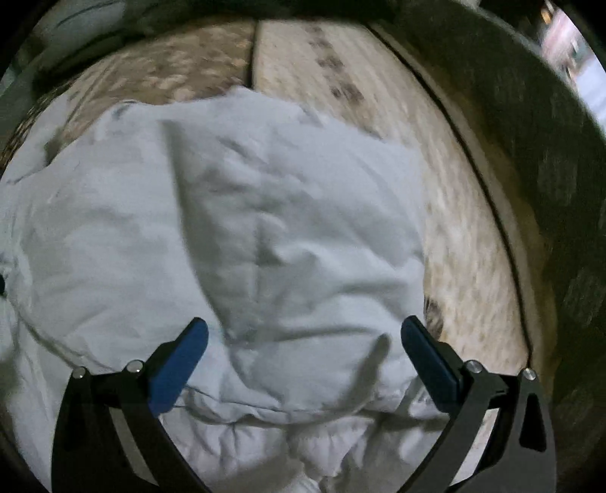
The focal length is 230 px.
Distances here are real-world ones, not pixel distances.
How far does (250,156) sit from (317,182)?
0.042 m

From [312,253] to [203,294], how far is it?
2.55 inches

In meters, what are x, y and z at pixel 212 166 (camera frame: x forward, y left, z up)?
(0.125, 0.053, 0.049)

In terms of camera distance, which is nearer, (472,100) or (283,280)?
(283,280)

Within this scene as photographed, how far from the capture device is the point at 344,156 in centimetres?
13.6

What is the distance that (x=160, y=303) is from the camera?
0.111 metres

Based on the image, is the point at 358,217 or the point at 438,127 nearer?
the point at 358,217

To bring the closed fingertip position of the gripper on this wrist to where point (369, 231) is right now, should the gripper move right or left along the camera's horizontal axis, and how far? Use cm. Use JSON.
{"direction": "right", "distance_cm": 3.6}

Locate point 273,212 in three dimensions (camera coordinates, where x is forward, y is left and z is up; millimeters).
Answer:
(120, 15, 19)

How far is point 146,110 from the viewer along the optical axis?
0.654 ft

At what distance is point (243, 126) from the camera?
0.446 ft

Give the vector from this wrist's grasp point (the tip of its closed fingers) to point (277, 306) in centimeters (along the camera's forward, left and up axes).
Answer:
(-1.8, 1.3, 0.9)

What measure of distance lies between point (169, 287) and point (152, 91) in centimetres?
34.9

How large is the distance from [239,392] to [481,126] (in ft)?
1.564

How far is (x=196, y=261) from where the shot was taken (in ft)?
0.407

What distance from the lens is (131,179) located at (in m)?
0.117

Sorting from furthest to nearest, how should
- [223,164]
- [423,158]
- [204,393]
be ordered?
[423,158]
[223,164]
[204,393]

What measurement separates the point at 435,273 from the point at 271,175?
0.591 feet

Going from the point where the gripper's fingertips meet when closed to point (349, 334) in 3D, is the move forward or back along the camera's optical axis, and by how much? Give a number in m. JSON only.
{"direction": "back", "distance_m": 0.019}

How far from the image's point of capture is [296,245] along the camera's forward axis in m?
0.118

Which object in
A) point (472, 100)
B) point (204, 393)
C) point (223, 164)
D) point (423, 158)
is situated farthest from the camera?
point (472, 100)

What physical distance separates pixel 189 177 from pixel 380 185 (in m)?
0.116

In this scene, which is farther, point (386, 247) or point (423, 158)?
point (423, 158)

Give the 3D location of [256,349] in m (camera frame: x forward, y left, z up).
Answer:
(0.113, 0.024, -0.052)

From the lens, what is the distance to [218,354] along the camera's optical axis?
0.369 ft

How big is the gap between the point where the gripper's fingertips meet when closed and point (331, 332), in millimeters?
24

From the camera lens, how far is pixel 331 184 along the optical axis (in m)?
0.130
